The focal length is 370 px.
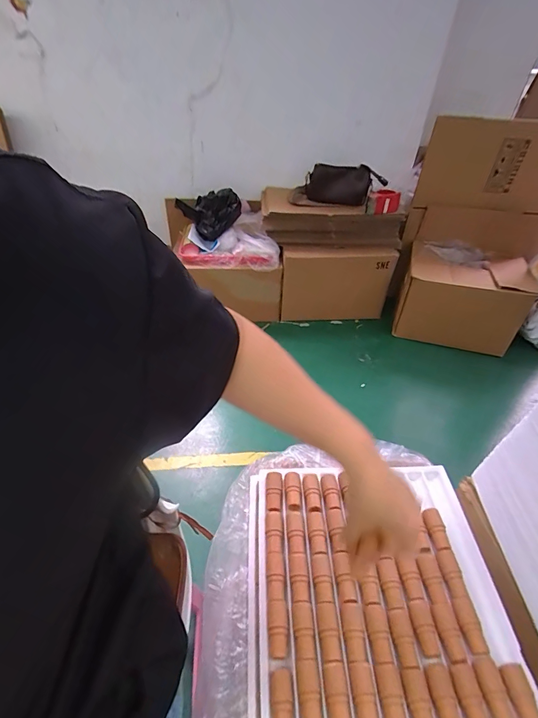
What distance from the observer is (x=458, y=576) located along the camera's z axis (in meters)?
0.490

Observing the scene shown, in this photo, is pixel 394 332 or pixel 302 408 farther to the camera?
pixel 394 332

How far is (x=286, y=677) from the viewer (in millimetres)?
415

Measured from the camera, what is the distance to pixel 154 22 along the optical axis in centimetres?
117.6

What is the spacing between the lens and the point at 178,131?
142.0 centimetres

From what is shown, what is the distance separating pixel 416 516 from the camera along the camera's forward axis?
38.2 centimetres

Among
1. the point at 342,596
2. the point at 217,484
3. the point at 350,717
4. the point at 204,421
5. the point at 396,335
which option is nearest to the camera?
the point at 350,717

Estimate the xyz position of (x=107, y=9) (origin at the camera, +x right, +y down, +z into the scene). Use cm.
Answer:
(-51.8, -112.0, 117.3)

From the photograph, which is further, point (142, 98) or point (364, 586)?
point (142, 98)

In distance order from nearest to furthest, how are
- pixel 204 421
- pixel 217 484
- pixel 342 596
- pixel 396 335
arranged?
pixel 342 596
pixel 217 484
pixel 204 421
pixel 396 335

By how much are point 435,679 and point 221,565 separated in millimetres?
297

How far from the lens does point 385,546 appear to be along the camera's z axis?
40.4cm

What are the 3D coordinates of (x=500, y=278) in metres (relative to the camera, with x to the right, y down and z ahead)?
(0.990, -0.345, 1.565)

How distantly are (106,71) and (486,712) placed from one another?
186.1 centimetres

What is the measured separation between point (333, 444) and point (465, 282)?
1.290 meters

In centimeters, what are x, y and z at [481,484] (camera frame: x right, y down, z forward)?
(37.8, 22.3, 64.9)

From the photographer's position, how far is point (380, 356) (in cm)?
156.4

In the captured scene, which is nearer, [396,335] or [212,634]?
[212,634]

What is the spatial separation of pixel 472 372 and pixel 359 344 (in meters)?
0.469

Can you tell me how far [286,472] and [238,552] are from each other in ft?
0.458

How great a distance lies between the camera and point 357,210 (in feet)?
4.873

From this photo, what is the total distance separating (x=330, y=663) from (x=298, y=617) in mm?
56

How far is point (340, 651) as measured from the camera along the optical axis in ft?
1.400
